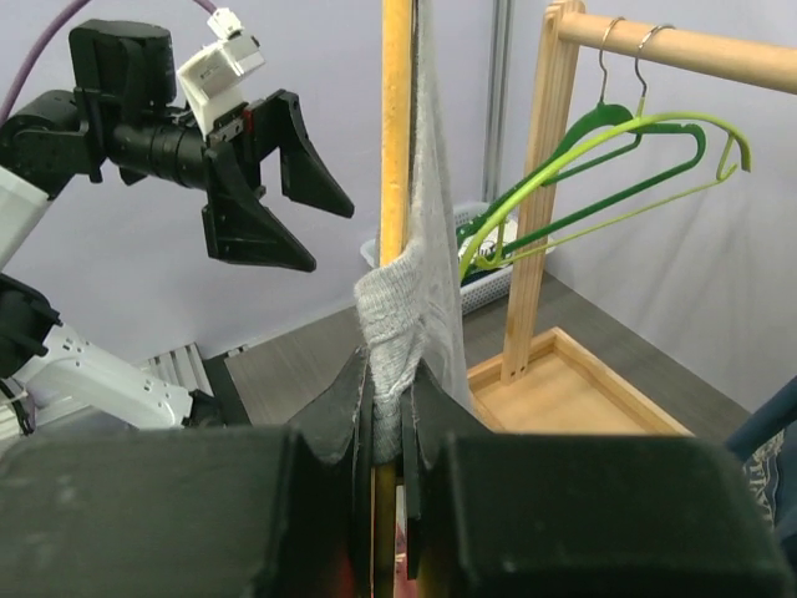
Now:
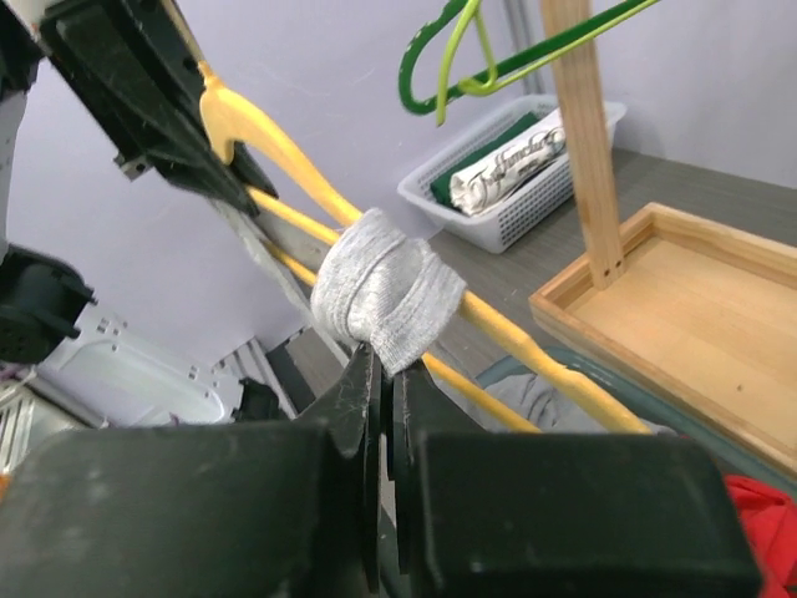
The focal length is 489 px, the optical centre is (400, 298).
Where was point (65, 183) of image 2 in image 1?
hidden
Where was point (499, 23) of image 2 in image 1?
[479, 141]
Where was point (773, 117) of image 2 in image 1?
[650, 292]
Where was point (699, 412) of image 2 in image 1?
hidden
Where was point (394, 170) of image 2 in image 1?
[361, 231]
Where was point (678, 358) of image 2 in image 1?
hidden
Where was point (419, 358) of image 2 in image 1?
moved
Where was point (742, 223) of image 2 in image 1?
[614, 360]
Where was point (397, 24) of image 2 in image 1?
hidden
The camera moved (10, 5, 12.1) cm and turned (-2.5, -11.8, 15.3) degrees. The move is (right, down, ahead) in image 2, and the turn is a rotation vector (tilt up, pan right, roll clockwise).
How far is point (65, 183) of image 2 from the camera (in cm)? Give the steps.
Same point in image 1: hidden, so can't triangulate
Depth by eye ≈ 66.8 cm
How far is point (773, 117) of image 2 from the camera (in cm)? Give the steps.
Same point in image 1: (650, 292)
Lens distortion: small
Without the rotation = (650, 292) rotated by (2.5, 11.8, -15.3) degrees = (779, 178)
Shift in y = 178 - 117 = 61 px
Pixels from centre = 178 - 298 = -120 px
Depth = (focal length × move down - pixels from centre × move ahead) / shift = (489 × 5 - (-120) × 12.1) / 61 = (2445 - (-1452)) / 61 = 3897 / 61 = 63.9 cm
